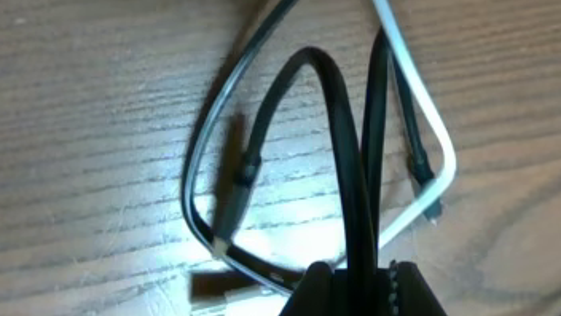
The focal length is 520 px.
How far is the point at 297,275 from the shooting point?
214 millimetres

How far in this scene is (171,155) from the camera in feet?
0.615

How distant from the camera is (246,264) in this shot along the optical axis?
0.208 meters

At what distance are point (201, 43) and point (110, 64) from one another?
0.029 meters

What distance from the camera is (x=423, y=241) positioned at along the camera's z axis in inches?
8.56

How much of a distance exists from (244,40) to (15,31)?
0.223 feet

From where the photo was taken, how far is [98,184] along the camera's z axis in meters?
0.187

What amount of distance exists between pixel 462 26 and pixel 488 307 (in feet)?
0.437

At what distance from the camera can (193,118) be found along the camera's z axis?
18.4 centimetres

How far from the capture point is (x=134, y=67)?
0.575 ft

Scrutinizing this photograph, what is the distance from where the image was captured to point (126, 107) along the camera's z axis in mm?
180

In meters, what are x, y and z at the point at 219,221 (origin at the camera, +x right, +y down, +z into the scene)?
(-0.022, 0.023, 0.199)

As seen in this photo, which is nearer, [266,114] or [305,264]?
[266,114]

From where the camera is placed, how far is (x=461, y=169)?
8.19 inches

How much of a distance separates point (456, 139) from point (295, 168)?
66 millimetres

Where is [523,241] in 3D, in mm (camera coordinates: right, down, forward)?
(111, 39, 227)

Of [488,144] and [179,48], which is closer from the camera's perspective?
[179,48]

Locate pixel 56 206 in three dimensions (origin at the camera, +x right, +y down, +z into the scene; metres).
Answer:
(-0.073, 0.016, 0.188)

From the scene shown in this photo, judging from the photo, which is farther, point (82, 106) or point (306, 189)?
point (306, 189)

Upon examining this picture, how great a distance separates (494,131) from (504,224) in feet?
0.149

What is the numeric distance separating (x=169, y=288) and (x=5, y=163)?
0.231 feet
